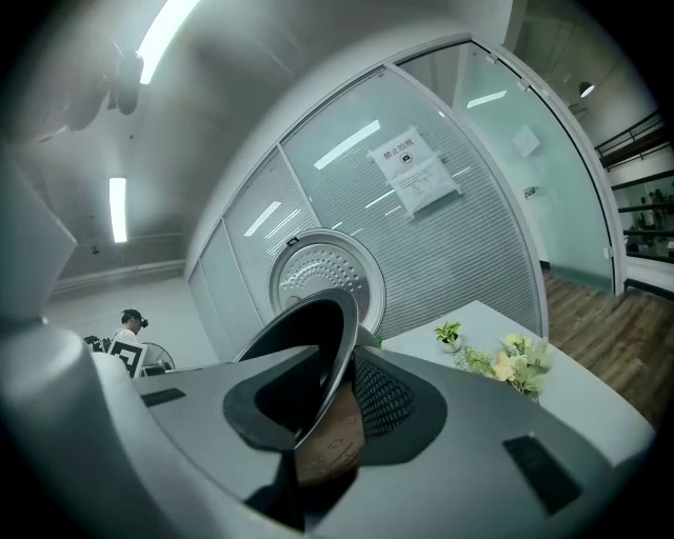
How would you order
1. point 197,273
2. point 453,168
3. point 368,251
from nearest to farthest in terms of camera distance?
point 368,251
point 453,168
point 197,273

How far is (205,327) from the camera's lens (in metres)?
2.464

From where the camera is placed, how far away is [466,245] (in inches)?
28.49

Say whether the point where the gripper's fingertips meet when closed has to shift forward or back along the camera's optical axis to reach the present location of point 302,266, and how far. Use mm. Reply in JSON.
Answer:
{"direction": "forward", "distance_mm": 233}

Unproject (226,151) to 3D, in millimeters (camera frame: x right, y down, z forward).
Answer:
(-1324, -1427, 1454)

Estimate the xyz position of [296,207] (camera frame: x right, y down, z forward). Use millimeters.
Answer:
(-295, -453, 1142)

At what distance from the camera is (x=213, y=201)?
5.542 ft

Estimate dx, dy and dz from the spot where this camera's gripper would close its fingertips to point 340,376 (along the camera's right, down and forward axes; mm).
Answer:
(11, 22, -8)

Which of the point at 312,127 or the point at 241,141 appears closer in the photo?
the point at 312,127

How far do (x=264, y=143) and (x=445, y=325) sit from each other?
1866 mm

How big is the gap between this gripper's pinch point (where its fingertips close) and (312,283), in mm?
230

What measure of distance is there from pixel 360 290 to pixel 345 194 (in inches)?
33.40

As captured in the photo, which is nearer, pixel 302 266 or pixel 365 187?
pixel 302 266

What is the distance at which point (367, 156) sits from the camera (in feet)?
2.857

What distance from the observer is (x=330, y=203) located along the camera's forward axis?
3.368 feet

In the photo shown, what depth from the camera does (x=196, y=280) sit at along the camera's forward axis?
2.312m

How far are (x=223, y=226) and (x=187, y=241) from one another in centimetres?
145.8

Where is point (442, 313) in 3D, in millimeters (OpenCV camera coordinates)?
(634, 269, 819)

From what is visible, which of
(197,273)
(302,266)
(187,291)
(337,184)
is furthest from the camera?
(187,291)

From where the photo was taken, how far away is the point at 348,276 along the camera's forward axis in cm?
30.6

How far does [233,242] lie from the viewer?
1585 mm

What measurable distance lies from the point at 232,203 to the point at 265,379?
6.540 feet

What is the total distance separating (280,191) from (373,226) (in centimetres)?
82.1

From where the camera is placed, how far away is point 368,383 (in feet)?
0.283

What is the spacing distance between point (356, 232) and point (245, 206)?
1.188 metres

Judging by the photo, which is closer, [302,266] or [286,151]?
[302,266]

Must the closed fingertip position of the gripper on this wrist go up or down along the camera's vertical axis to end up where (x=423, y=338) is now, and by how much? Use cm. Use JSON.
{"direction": "down", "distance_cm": 22.0}
